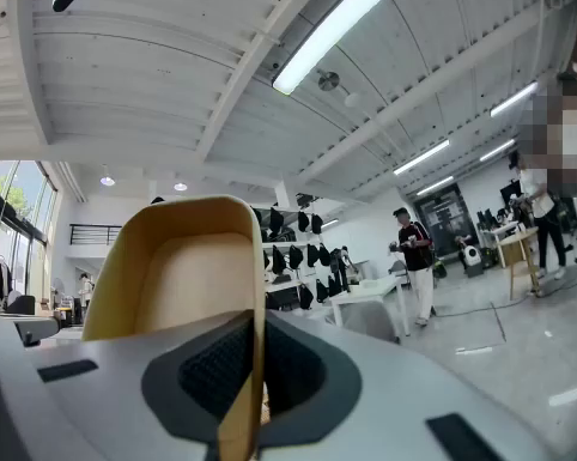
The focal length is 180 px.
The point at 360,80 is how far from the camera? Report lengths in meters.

about 1.670 m

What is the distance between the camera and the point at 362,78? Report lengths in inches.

about 64.5 in

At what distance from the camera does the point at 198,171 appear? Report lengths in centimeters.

about 211.3 cm

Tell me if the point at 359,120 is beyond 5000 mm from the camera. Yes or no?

no

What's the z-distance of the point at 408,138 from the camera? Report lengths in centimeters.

about 291.8 cm

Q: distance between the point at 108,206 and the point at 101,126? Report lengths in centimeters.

about 508.9 cm

